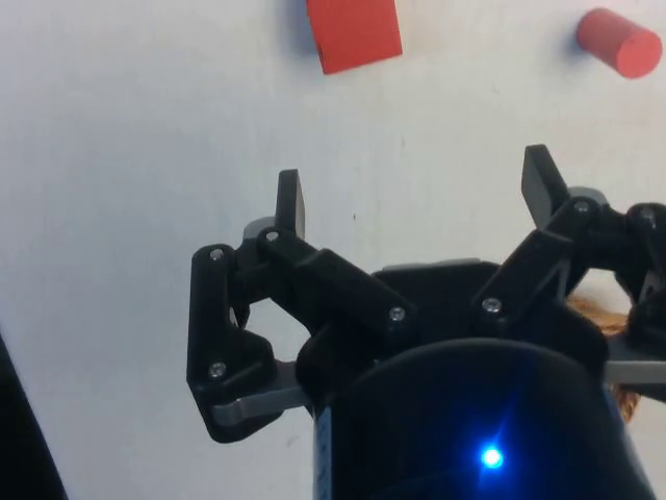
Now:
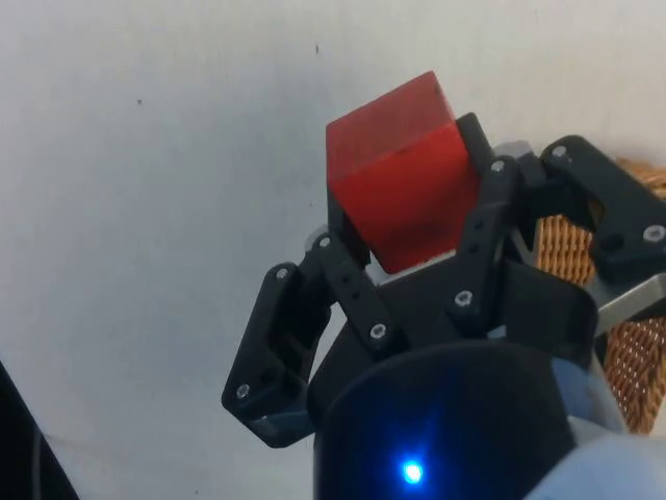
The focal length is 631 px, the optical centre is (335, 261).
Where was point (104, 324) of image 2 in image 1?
[149, 425]
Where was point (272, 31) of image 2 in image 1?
[321, 211]
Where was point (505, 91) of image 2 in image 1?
[489, 253]
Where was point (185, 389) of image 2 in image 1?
[211, 477]
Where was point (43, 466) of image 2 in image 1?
out of view
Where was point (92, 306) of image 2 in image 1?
[141, 411]
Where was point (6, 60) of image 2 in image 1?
[108, 226]
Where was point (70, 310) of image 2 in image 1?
[121, 414]
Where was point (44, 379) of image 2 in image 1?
[85, 472]
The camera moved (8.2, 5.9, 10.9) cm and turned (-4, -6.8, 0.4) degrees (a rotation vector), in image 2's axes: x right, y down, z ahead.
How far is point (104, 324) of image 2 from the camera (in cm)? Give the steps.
Match in image 1: (149, 425)
Lens distortion: small
Corrected for the turn = (149, 425) rotated by (4, 6.8, -0.4) degrees = (231, 376)
Shift in x = 231 - 104 = 127 px
Pixels from centre = 231 - 335 = -104 px
Depth = (focal length · move right - pixels from centre · move ahead) / shift = (631 · 8.2 - (-104) · 10.9) / 127 = (5174.2 - (-1133.6)) / 127 = 6307.8 / 127 = 49.7 cm
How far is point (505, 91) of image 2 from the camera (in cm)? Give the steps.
Match in image 1: (489, 253)
Lens distortion: small
Corrected for the turn = (489, 253) rotated by (4, 6.8, -0.4) degrees = (572, 206)
Shift in y = 206 - 91 = 115 px
Pixels from centre = 206 - 261 = -55 px
Depth = (focal length · move down - pixels from centre · move ahead) / shift = (631 · 5.9 - (-55) · 10.9) / 115 = (3722.9 - (-599.5)) / 115 = 4322.4 / 115 = 37.6 cm
